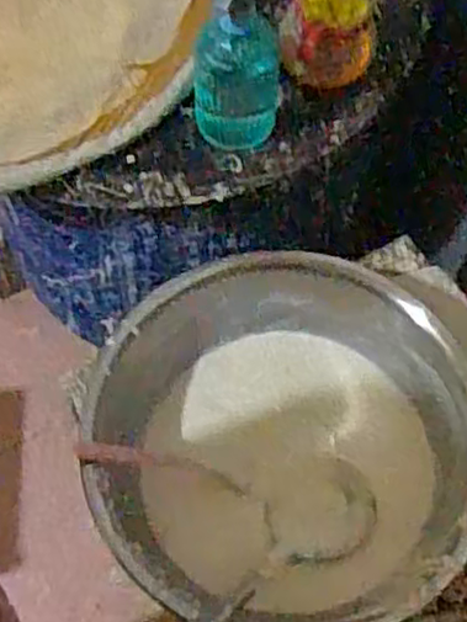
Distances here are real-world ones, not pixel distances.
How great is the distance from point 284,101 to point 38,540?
3.054ft

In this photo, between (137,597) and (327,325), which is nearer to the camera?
(327,325)

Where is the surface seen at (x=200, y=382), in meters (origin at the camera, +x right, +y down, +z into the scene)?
(-0.038, 0.082, 0.956)

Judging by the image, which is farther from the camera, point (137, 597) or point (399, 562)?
point (137, 597)

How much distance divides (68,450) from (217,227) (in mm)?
701

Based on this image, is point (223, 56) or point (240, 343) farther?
point (240, 343)

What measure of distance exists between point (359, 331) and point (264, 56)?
0.319m

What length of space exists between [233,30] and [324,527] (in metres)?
0.494

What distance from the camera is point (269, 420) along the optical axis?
931 mm

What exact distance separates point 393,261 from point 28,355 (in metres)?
0.782

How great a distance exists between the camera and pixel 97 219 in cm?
98.6

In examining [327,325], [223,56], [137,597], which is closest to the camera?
[223,56]

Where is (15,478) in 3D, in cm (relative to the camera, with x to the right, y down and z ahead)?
(-38.8, 29.9, 148.8)

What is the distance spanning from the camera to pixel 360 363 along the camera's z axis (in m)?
0.936

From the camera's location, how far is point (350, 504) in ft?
2.854

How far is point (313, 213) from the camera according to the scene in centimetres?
104.1

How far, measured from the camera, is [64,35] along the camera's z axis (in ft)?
2.937

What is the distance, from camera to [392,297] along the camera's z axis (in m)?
0.891

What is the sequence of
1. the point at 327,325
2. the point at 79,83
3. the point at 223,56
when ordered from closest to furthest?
the point at 223,56 < the point at 79,83 < the point at 327,325

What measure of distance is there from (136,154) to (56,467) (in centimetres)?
84.1

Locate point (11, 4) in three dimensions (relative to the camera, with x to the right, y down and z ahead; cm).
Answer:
(-24.2, -33.5, 92.2)

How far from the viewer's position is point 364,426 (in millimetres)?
907

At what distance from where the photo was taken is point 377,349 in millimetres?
926
